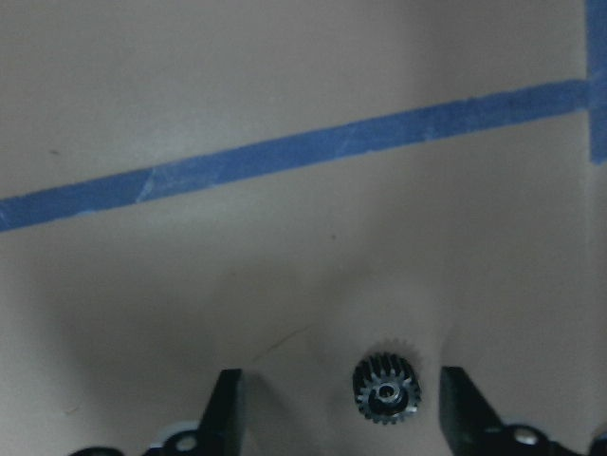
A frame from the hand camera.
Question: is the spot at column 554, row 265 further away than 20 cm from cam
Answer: no

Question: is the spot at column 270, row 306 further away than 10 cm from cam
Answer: yes

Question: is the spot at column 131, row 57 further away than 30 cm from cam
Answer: no

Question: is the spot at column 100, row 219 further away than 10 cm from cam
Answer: yes

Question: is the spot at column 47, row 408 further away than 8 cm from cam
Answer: yes

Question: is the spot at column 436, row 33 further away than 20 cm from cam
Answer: no

